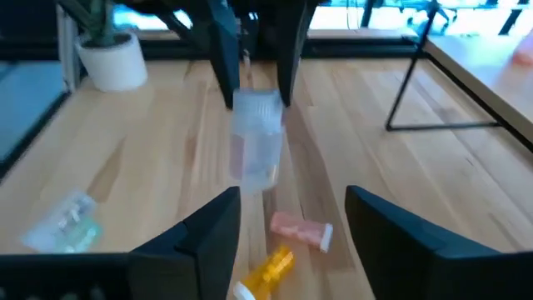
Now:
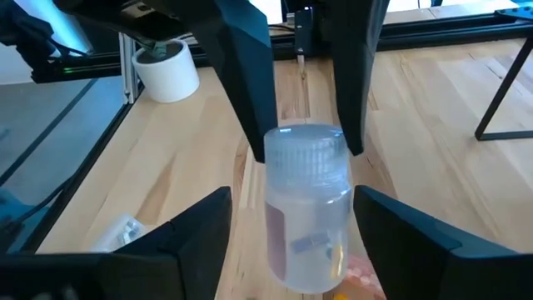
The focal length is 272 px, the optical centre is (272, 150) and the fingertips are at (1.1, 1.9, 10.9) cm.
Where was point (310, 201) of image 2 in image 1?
[259, 132]
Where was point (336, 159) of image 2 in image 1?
[275, 108]
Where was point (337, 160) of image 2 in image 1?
[276, 109]
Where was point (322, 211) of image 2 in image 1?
[266, 139]
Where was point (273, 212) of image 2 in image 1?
[236, 138]
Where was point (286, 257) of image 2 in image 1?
[242, 165]
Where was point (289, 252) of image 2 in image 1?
[244, 163]
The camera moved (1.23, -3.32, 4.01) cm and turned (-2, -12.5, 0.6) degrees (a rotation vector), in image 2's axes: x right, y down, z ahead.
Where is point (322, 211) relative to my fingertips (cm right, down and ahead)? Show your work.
Same point in image 1: (266, 139)
Lens distortion: small
With the camera's turn undone = (266, 139) rotated by (2, 12.5, -0.6) degrees = (326, 129)
Disparity in y = 129 − 211 = -82 px
Pixels from centre = 129 − 150 = -21 px
Depth = (focal length × move down − pixels from centre × move ahead) ÷ disparity = (272 × (-3.32) − (-21) × 4.01) ÷ (-82) = (-903.04 − (-84.21)) ÷ (-82) = -818.83 ÷ (-82) = 10.0 cm
Right of the camera = (x − centre x) × depth ÷ focal length = (322 − 272) × 10.0 ÷ 272 = 1.8 cm
Down from the camera = (y − centre y) × depth ÷ focal length = (211 − 150) × 10.0 ÷ 272 = 2.2 cm
From the fingertips = (right, down, depth) − fingertips = (1.8, 2.2, 10.0) − (1.1, 1.9, 10.9) = (0.7, 0.3, -0.9) cm
Between the fingers? yes
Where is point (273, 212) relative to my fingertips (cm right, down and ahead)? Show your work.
Same point in image 1: (236, 138)
Lens distortion: small
With the camera's turn undone = (236, 138) rotated by (2, 12.5, -0.6) degrees = (295, 129)
Disparity in y = 129 − 212 = -83 px
Pixels from centre = 129 − 150 = -21 px
Depth = (focal length × move down − pixels from centre × move ahead) ÷ disparity = (272 × (-3.32) − (-21) × 4.01) ÷ (-83) = (-903.04 − (-84.21)) ÷ (-83) = -818.83 ÷ (-83) = 9.9 cm
Right of the camera = (x − centre x) × depth ÷ focal length = (273 − 272) × 9.9 ÷ 272 = 0.0 cm
Down from the camera = (y − centre y) × depth ÷ focal length = (212 − 150) × 9.9 ÷ 272 = 2.3 cm
From the fingertips = (right, down, depth) − fingertips = (0.0, 2.3, 9.9) − (1.1, 1.9, 10.9) = (-1.1, 0.4, -1.0) cm
Between the fingers? yes
